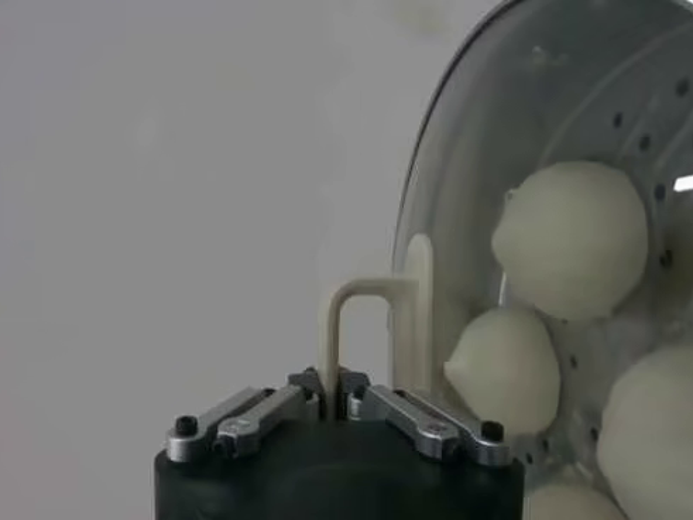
1. Looking at this photo, what's the depth of the surface at column 7, row 426 in inches? Just the number.
19.1
2. Looking at this photo, what's the depth of the surface at column 98, row 423 in inches? Just the number.
19.6
3. Looking at this photo, what's the depth of the surface at column 247, row 225 in inches? Just the number.
20.2
4. Looking at this photo, what's the depth of the surface at column 202, row 127 in inches? Just the number.
19.9
5. Looking at this photo, what's the depth of the surface at column 240, row 281 in inches? Just the number.
20.2
6. Looking at this photo, what's the depth of the surface at column 112, row 495 in inches? Just the number.
19.6
7. Checking: how far is the surface at column 28, row 61 from my camera right now in inches? Just the number.
19.4
8. I need the actual distance from the surface at column 247, row 225 to the surface at column 202, row 127, not the on-screen one. (Unit: inches) Just the number.
4.7
